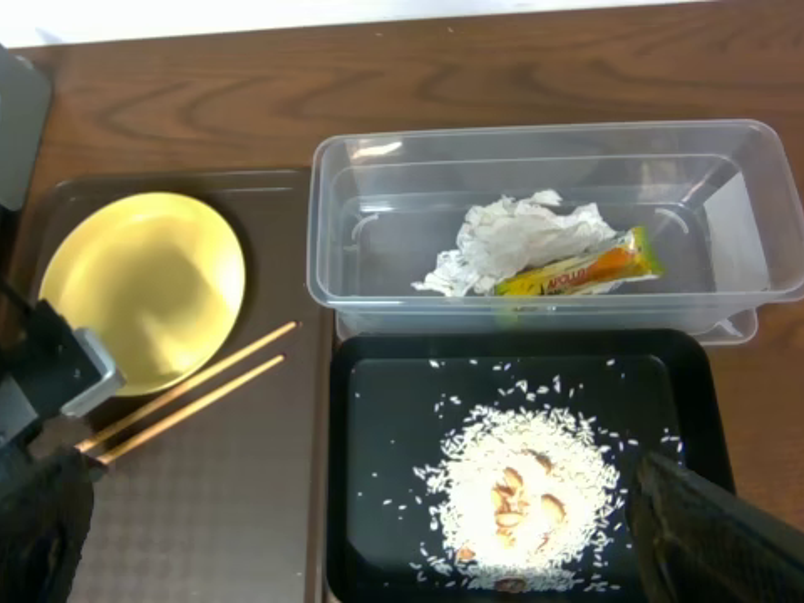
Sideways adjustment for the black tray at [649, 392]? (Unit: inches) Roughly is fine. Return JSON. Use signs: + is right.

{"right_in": 9}

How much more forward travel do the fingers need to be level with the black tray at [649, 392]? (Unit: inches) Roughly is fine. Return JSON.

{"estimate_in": 11}

